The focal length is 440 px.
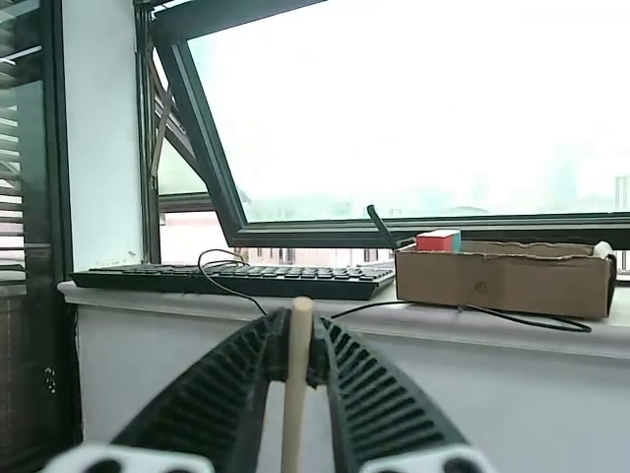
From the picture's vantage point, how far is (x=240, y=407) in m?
0.088

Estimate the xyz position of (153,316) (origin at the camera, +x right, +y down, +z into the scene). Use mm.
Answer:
(-234, 108, 601)

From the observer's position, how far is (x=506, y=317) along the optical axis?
1.240ft

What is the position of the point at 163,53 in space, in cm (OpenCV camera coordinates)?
(-29.5, -33.3, 81.0)

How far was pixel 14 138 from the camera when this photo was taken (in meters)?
0.621

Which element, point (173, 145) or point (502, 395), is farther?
point (173, 145)

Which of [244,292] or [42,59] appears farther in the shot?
[42,59]

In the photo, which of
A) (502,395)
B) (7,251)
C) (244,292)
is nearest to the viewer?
(502,395)

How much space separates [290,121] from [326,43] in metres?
0.144

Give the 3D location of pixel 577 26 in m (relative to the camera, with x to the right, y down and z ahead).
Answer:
(0.333, -0.280, 0.590)

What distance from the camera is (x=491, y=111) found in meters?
0.668

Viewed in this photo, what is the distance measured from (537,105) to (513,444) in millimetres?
462

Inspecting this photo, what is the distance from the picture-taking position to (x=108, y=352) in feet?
2.130

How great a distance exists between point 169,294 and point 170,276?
0.028 m

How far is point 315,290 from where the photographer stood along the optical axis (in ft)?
1.534

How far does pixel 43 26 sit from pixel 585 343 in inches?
30.46

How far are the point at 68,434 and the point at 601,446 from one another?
2.306 ft

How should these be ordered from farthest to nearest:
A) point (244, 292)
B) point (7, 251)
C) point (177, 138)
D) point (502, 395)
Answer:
point (177, 138) → point (7, 251) → point (244, 292) → point (502, 395)

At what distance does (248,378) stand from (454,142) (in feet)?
2.200

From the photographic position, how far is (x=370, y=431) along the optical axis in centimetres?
8.4

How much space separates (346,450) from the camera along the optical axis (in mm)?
80

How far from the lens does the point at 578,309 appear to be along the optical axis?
35.4 cm

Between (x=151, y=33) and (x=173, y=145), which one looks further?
(x=173, y=145)
